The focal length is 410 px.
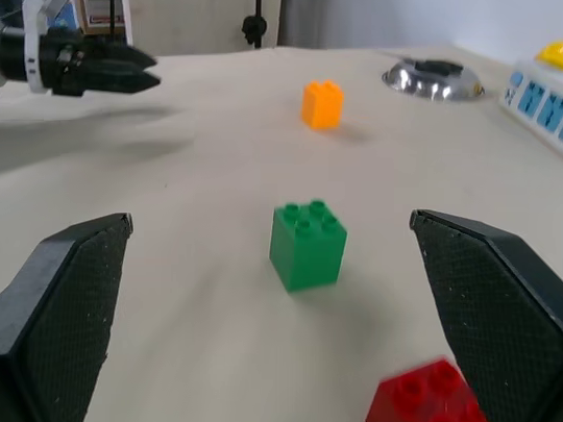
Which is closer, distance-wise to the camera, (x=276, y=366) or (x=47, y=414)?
(x=47, y=414)

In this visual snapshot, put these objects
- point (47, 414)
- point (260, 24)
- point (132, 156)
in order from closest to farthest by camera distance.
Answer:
point (47, 414) → point (132, 156) → point (260, 24)

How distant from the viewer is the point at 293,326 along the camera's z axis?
8.64 inches

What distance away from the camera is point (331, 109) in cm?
42.8

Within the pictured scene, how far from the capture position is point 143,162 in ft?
1.153

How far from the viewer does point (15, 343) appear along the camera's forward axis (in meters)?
0.053

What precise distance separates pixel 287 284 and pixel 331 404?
0.234 feet

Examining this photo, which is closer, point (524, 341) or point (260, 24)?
point (524, 341)

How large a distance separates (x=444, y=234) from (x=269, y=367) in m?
0.132

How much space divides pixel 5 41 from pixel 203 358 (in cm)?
33.4

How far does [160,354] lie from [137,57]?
1.034 feet

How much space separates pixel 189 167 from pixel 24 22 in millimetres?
188

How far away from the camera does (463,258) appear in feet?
0.278

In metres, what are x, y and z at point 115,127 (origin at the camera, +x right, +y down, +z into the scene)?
(-0.166, -0.084, 0.401)

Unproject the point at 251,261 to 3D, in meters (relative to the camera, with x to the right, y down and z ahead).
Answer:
(-0.019, 0.031, 0.260)

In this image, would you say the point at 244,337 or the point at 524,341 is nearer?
the point at 524,341

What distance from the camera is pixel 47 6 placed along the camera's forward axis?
0.338 meters

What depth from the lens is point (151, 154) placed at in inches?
14.30

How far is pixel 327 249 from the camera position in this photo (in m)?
0.228

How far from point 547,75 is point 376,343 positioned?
1.309 feet

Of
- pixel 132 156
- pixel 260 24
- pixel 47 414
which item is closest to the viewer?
pixel 47 414

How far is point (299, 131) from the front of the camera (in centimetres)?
43.3

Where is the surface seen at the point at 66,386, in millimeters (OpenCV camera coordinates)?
(-35, 28, 64)
